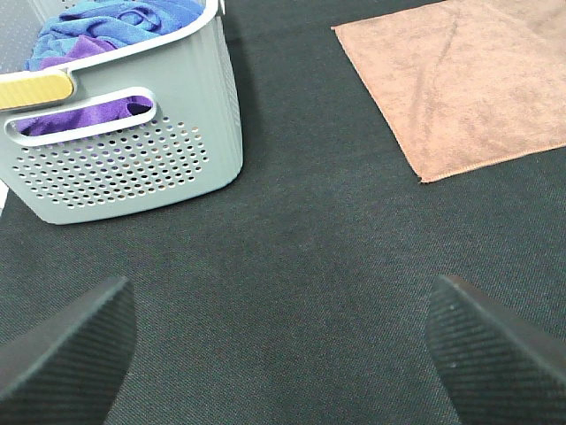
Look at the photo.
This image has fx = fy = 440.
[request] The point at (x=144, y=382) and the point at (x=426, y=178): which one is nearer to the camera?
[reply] point at (x=144, y=382)
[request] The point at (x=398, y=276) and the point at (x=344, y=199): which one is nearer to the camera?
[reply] point at (x=398, y=276)
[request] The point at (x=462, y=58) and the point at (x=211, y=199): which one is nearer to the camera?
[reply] point at (x=211, y=199)
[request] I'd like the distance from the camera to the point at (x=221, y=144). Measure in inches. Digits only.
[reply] 17.1
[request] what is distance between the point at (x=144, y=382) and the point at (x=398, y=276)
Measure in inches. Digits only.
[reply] 9.2
